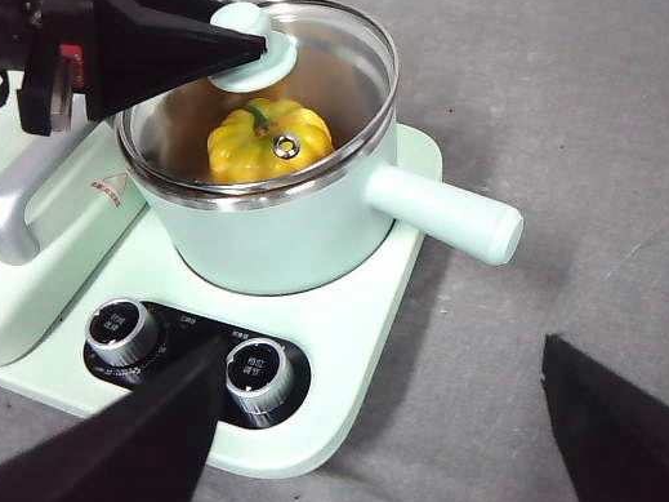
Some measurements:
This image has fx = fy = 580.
Question: Which side is the knob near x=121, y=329 on compared to the pot near x=282, y=235 in the image, right or left?
Answer: Left

Question: Considering only the image's vertical axis, to reach the knob, which way does the pot near x=282, y=235 need to move?
Answer: Down

Question: Along the gripper's pointing axis, does a displacement of 36 centimetres bring the fingertips beyond the plane level with the pot near x=282, y=235?
Answer: Yes

